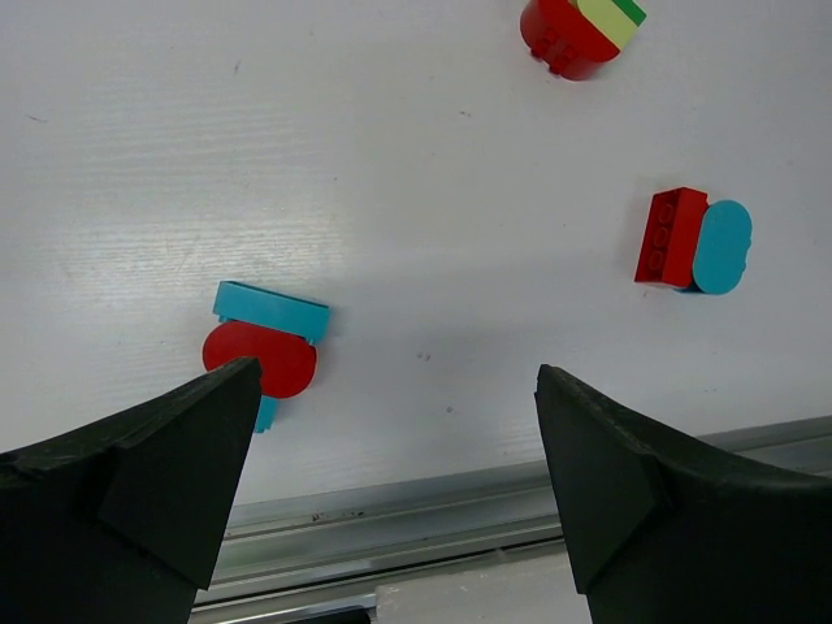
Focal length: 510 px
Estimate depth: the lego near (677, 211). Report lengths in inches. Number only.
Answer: 12.9
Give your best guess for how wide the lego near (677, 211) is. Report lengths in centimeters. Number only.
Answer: 3.4
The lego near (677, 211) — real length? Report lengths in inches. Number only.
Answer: 2.4
